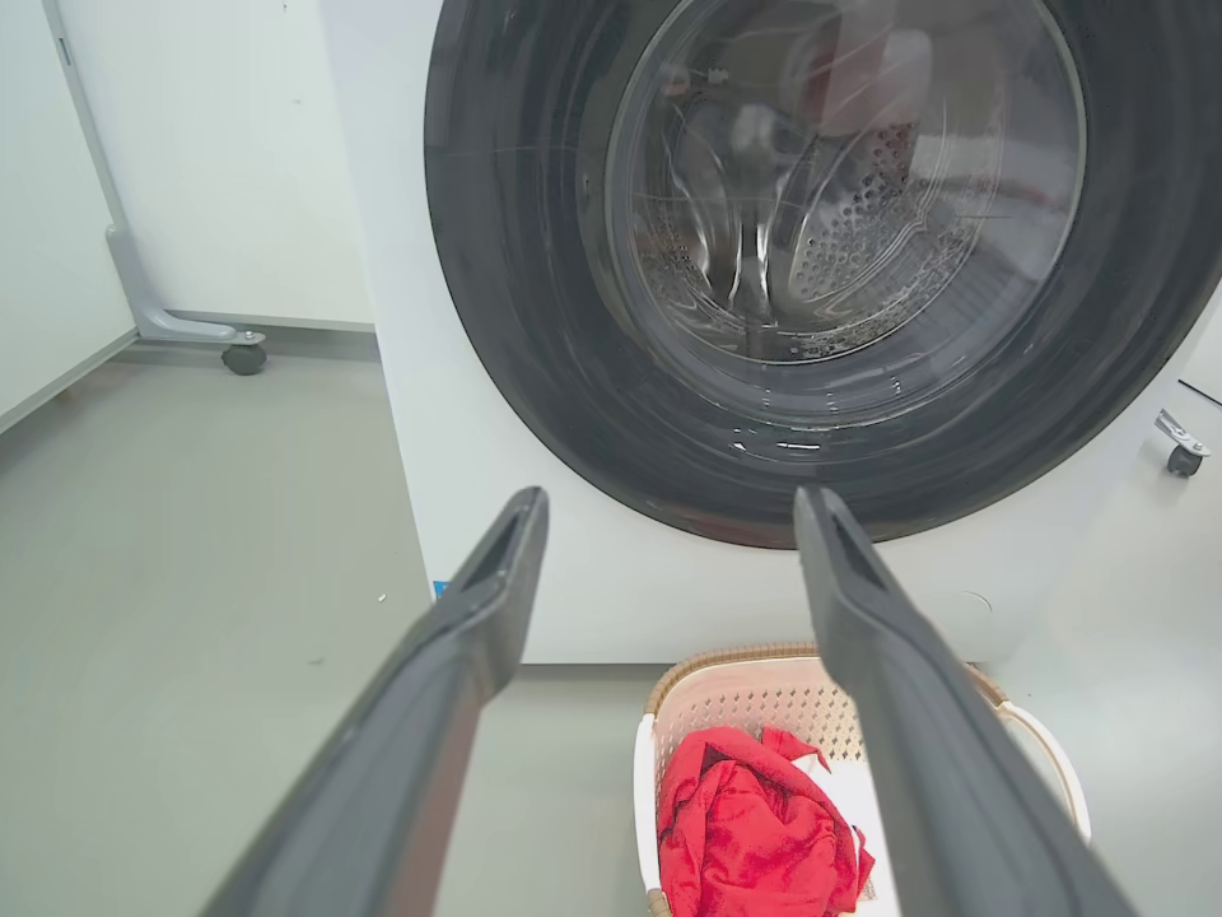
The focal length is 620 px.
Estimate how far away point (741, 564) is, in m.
0.560
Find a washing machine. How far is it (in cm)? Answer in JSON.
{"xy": [794, 243], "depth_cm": 44.1}
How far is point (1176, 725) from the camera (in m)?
0.686
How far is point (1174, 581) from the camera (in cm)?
89.1
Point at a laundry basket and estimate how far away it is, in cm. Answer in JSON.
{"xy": [749, 689], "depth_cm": 53.8}
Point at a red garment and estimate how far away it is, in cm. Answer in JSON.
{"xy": [760, 857], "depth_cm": 41.8}
